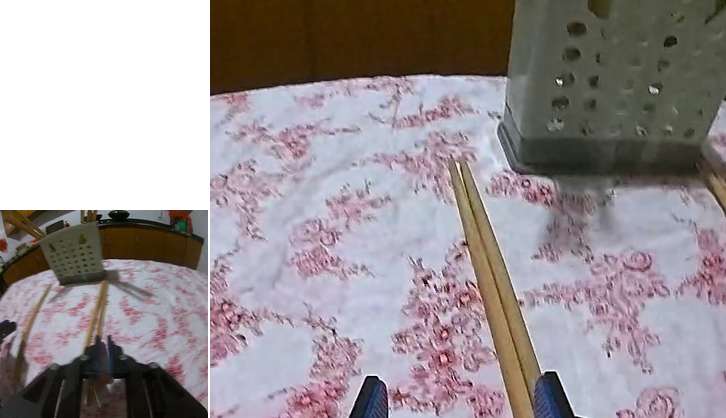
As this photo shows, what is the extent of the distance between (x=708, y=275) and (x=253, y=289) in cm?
21.9

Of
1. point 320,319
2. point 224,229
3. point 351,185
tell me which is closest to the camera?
point 320,319

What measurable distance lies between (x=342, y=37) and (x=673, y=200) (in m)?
1.276

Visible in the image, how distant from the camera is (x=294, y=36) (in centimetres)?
127.6

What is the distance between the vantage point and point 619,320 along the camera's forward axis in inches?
7.25

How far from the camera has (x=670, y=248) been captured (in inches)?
8.83

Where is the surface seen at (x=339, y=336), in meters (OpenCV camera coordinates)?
(-0.051, 0.049, 0.171)

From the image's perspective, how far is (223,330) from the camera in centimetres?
16.6

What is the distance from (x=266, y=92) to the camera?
339 mm

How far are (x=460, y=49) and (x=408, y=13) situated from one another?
202 millimetres

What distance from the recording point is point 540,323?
0.182 metres

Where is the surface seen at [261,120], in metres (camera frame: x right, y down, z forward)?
(-0.146, -0.067, 0.302)

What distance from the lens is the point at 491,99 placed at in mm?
338

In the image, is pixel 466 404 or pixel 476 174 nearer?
pixel 466 404

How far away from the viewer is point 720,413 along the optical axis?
149 millimetres

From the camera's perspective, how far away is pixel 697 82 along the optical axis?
238mm

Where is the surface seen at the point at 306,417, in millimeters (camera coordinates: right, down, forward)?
(-57, 72, 142)

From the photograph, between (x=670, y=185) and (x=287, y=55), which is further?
(x=287, y=55)

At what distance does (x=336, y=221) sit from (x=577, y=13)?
0.157 metres

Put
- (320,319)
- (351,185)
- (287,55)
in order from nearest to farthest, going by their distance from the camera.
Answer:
(320,319), (351,185), (287,55)

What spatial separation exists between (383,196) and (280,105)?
0.479ft

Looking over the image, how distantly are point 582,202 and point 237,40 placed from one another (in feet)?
4.491

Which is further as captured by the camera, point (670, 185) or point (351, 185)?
point (670, 185)
